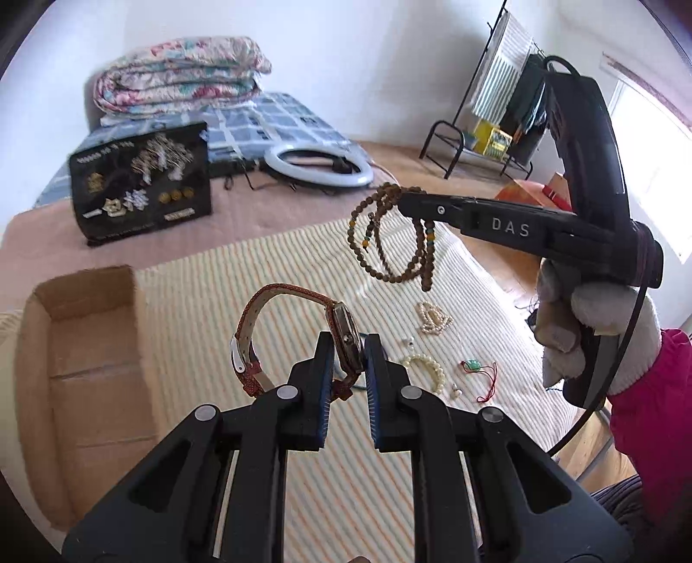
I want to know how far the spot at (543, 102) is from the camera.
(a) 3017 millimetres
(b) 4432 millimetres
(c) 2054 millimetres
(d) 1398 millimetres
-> (d) 1398 millimetres
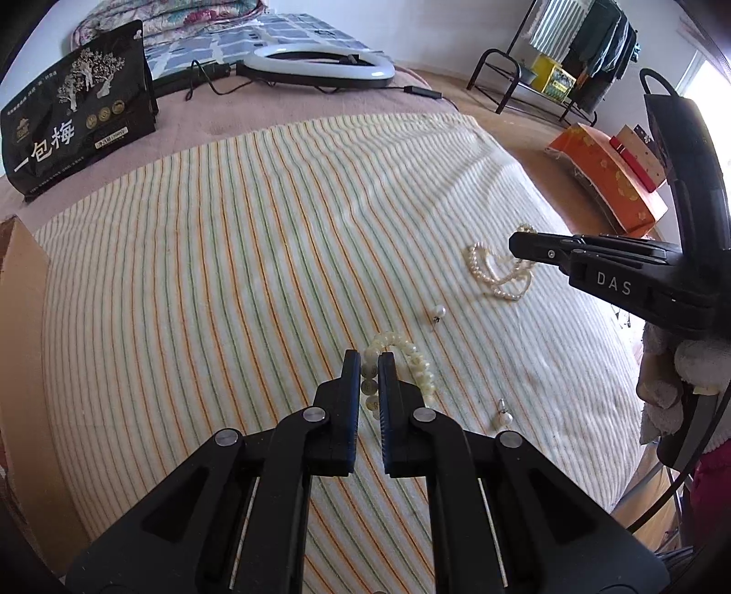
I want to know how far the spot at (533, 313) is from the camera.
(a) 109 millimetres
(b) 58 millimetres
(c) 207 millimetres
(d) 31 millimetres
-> (c) 207 millimetres
